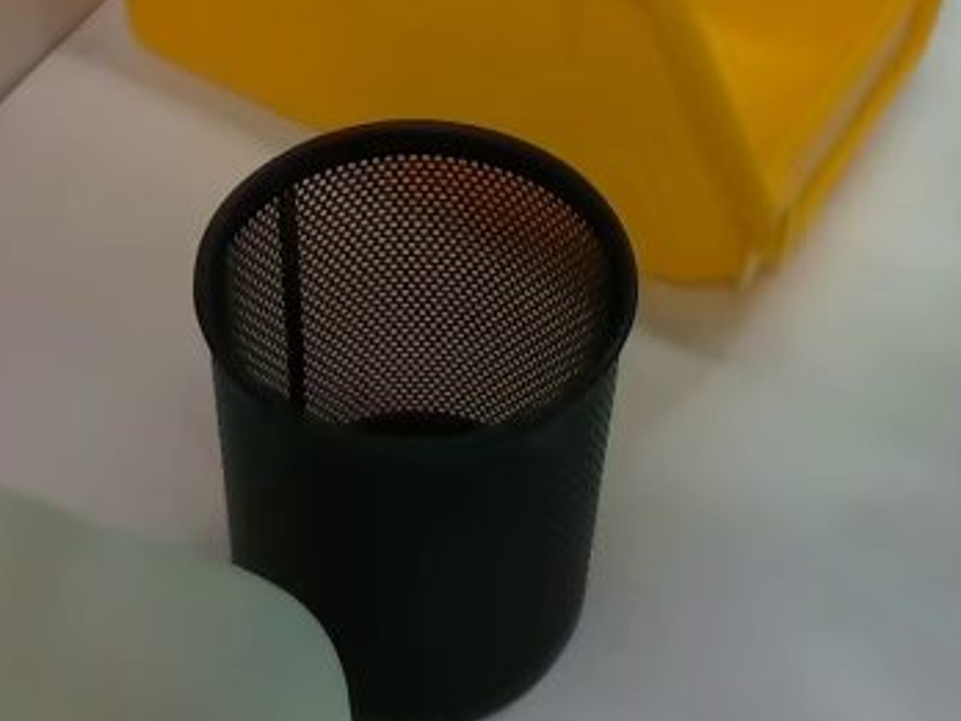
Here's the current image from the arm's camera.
Measure the width of the trash can at (418,562) from the image. Report lengths in millimetres.
Answer:
Maybe 73 millimetres.
What depth does the camera see the trash can at (418,562) at, in millimetres?
Answer:
About 315 millimetres from the camera.
What's the span of the trash can at (418,562) along its longest direction, in millimetres?
Answer:
About 128 millimetres.
